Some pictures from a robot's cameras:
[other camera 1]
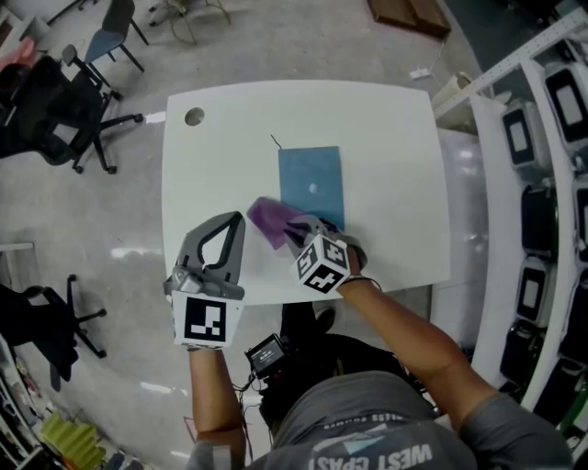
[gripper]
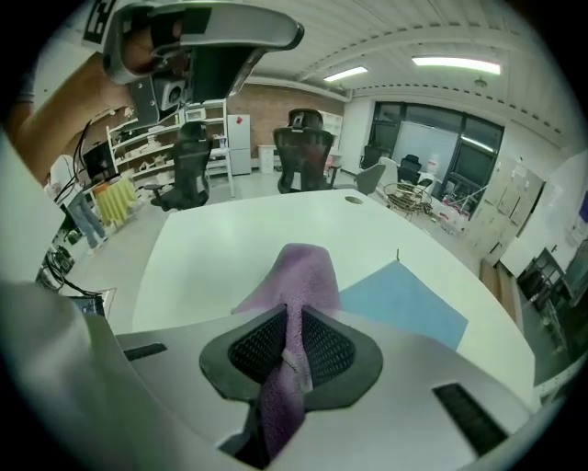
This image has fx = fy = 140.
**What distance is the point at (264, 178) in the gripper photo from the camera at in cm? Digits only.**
324

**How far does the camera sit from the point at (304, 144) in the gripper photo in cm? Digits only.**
97

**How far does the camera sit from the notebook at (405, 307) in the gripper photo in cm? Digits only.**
13

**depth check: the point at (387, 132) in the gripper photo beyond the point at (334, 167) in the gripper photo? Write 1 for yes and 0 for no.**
1

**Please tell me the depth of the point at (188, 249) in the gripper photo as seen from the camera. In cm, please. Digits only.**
20

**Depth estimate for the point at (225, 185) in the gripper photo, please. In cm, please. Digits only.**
277

